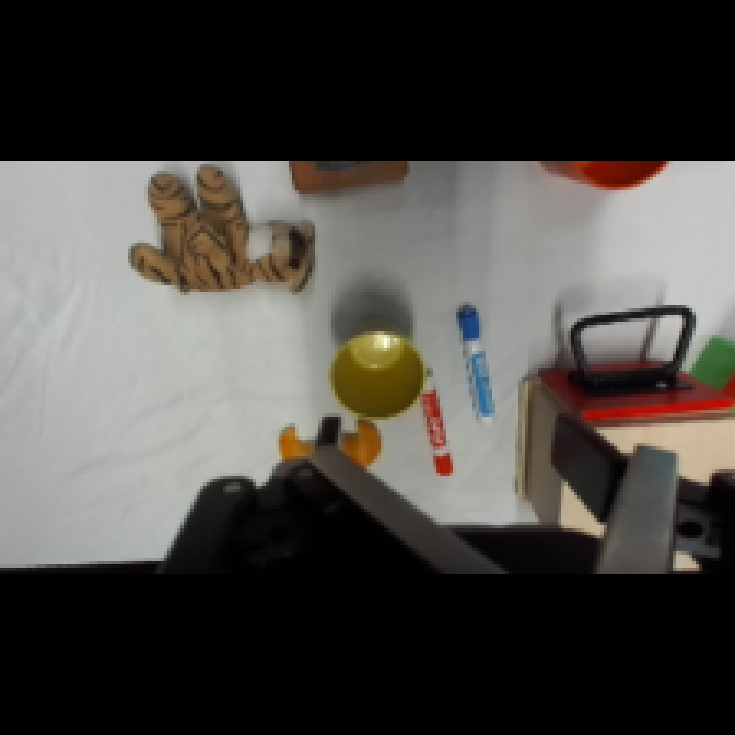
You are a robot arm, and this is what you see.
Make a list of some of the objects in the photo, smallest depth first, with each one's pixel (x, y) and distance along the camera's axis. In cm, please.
1. tiger plush toy: [211, 244], 28.7 cm
2. light wooden box: [703, 444], 30.3 cm
3. yellow cup: [378, 375], 37.6 cm
4. blue marker: [483, 405], 39.2 cm
5. red marker: [431, 408], 39.3 cm

